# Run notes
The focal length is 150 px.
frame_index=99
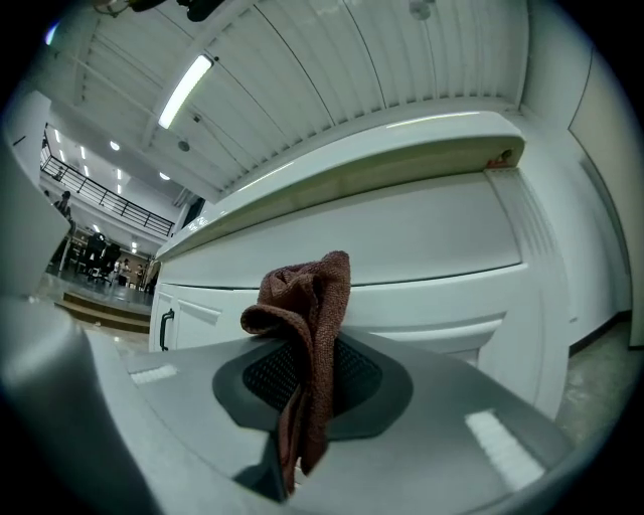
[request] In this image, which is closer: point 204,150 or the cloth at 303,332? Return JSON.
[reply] {"answer": "cloth at 303,332"}
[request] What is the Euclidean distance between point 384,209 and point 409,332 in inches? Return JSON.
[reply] {"answer_in": 4.1}
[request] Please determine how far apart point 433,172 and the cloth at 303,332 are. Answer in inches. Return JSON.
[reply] {"answer_in": 6.8}
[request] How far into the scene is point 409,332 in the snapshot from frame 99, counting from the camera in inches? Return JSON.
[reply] {"answer_in": 3.4}
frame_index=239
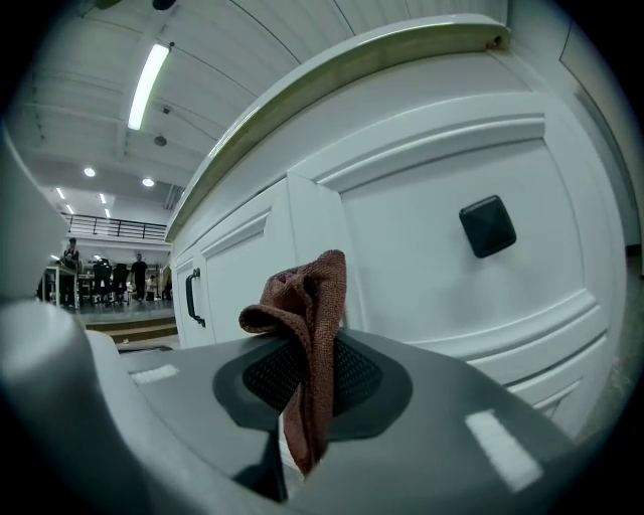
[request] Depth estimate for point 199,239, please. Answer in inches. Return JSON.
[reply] {"answer_in": 11.6}
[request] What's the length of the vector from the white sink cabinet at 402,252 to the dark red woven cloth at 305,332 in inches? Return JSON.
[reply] {"answer_in": 3.3}
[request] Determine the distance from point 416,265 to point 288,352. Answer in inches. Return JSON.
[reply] {"answer_in": 3.9}
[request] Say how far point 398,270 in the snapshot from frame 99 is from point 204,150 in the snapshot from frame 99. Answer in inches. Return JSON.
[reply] {"answer_in": 131.7}
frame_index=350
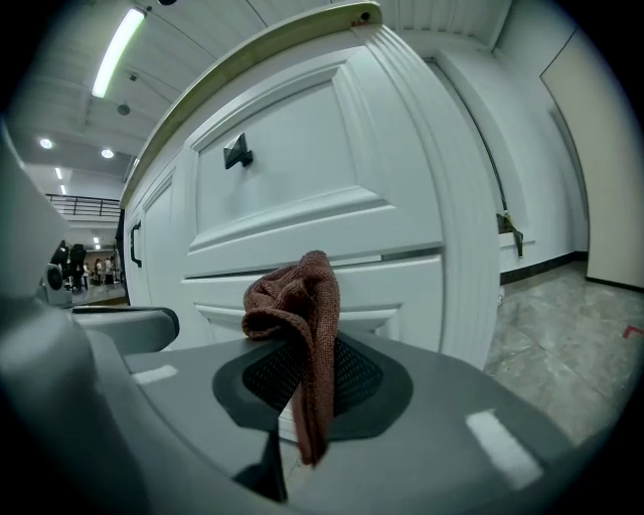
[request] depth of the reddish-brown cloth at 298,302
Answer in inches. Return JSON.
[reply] {"answer_in": 3.6}
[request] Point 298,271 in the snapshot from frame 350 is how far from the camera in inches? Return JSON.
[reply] {"answer_in": 3.9}
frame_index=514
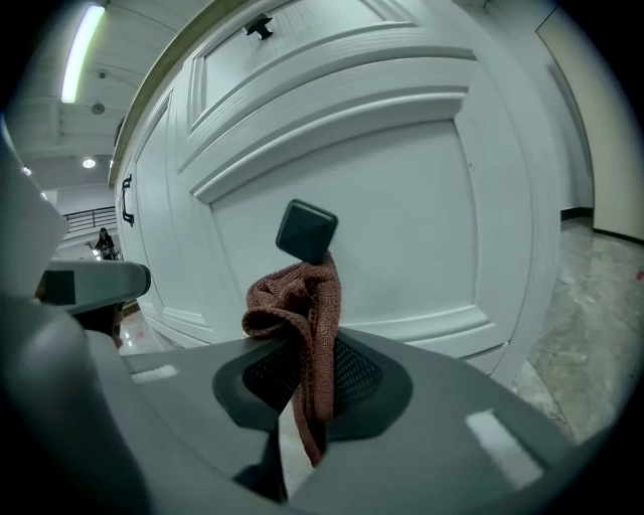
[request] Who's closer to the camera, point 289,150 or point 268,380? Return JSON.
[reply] {"answer": "point 268,380"}
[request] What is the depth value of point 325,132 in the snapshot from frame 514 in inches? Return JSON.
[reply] {"answer_in": 3.0}
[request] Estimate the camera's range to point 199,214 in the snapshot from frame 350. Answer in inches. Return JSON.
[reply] {"answer_in": 6.2}
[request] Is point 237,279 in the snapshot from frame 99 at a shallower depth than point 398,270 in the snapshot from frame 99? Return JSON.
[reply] {"answer": false}
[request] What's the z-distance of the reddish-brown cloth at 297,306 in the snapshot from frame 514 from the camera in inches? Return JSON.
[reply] {"answer_in": 3.5}
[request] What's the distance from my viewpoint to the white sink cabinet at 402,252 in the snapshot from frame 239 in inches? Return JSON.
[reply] {"answer_in": 3.9}
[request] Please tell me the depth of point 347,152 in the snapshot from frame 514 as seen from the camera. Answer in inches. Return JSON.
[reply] {"answer_in": 3.1}
